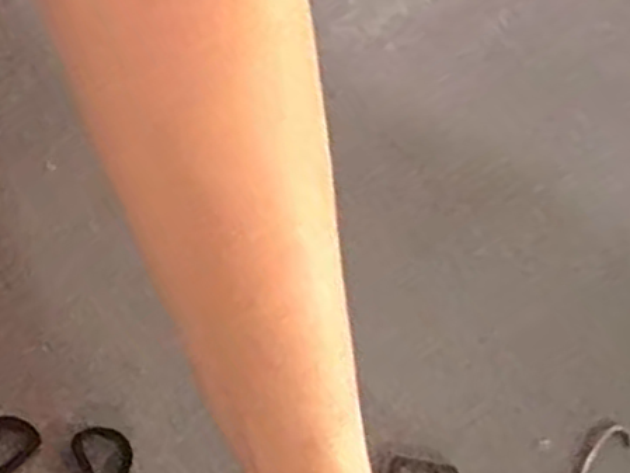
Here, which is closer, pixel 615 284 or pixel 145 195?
pixel 145 195

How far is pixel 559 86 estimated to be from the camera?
1.691 ft

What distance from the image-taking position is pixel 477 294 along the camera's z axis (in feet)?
1.489

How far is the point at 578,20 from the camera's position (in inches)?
21.10

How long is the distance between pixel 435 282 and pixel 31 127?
20.6 cm

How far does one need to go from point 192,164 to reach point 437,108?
24.9 centimetres

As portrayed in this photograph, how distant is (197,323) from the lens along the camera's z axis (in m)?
0.284

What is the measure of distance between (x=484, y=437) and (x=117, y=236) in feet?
0.616

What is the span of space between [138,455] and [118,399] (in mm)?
26

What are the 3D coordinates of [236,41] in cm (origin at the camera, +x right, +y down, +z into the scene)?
(-2.2, -5.1, 25.6)

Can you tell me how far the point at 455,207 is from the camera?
46.9 cm

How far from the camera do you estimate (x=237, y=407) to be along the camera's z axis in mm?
282

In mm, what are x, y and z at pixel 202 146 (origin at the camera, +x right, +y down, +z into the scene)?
(-32, -25, 264)

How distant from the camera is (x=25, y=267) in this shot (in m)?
0.421

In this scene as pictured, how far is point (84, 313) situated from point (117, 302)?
1.6 cm

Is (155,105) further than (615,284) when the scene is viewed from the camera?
No

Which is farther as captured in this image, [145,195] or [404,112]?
[404,112]

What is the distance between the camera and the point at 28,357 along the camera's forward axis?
0.402 metres

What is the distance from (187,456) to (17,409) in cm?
7.8

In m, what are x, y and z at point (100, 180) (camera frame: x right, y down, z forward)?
(-0.103, -0.027, 0.442)

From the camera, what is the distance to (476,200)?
0.473 meters
